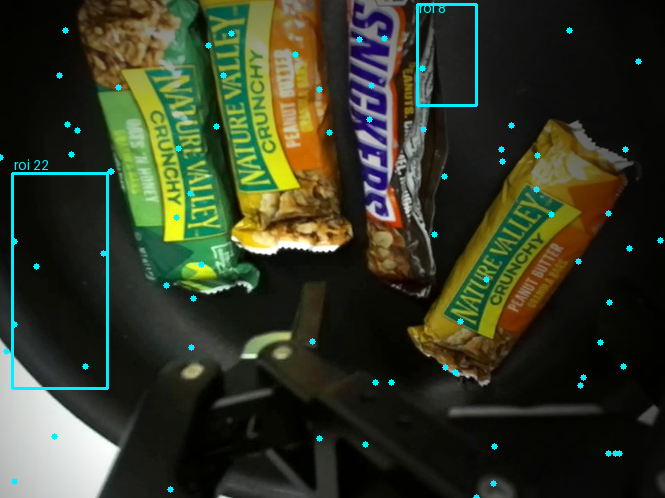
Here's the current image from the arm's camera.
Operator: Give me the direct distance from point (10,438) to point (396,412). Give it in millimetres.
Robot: 287 millimeters.
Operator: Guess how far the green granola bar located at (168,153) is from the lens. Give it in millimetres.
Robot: 195 millimeters.
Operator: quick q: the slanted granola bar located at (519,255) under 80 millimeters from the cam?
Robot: No.
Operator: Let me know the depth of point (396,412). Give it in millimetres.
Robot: 85 millimeters.
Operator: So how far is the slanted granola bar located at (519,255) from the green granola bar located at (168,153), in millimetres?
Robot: 144 millimeters.
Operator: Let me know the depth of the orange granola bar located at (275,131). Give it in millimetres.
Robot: 187 millimeters.
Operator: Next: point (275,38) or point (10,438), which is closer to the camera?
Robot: Point (275,38).
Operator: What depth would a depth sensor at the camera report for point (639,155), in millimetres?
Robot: 200 millimeters.
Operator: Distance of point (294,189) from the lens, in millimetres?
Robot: 196 millimeters.
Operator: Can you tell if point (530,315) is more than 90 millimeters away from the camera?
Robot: Yes.
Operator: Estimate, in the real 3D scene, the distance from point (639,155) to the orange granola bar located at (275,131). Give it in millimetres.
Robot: 148 millimeters.
